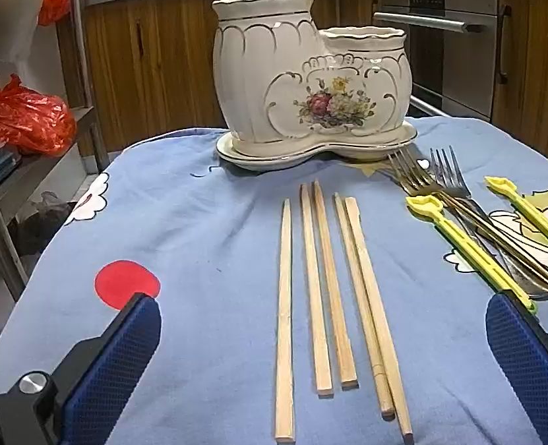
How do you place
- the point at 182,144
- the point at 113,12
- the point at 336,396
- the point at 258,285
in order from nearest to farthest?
the point at 336,396, the point at 258,285, the point at 182,144, the point at 113,12

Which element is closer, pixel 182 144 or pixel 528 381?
pixel 528 381

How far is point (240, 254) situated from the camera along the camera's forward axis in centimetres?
24.7

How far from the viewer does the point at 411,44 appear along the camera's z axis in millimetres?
970

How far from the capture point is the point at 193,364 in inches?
6.87

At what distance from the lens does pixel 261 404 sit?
155 millimetres

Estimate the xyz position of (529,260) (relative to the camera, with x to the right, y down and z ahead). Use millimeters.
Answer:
(151, 26, 208)

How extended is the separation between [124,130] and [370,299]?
167.9cm

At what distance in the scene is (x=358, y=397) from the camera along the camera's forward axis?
0.152 metres

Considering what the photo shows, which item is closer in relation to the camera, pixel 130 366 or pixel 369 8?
pixel 130 366

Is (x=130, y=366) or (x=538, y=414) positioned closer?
(x=538, y=414)

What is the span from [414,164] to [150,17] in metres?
1.479

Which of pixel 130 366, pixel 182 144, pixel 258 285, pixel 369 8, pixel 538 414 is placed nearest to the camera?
pixel 538 414

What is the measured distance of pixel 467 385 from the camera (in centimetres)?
14.7

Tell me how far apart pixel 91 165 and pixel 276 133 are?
5.376 feet

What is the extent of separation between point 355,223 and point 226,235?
8.5cm

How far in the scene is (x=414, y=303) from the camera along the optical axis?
197 mm

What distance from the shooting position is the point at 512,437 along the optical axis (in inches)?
4.75

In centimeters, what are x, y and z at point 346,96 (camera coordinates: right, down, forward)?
(5.8, -10.2, 31.5)

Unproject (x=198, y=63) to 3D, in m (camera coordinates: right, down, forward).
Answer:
(-0.324, -0.644, 1.563)

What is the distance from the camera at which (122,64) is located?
1513 mm

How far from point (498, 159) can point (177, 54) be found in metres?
1.478

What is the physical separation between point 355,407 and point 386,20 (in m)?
1.095
